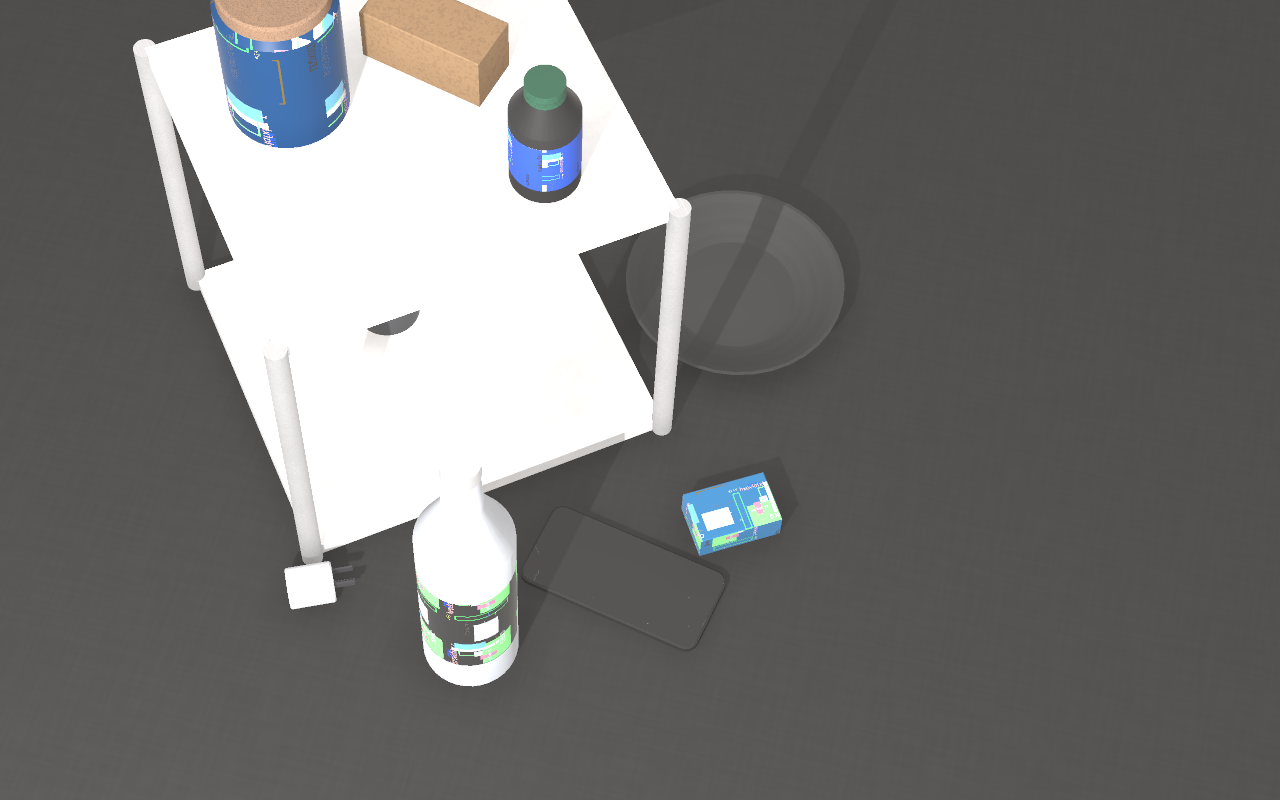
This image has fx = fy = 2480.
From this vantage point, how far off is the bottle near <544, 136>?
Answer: Depth: 1.73 m.
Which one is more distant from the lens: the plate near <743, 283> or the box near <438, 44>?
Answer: It's the plate.
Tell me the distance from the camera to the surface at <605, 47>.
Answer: 2.28 m, roughly.
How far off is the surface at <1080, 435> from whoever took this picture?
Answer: Depth: 2.09 m.
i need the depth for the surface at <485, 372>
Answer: That's 2.09 m.
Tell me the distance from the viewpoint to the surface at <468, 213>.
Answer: It's roughly 1.80 m from the lens.
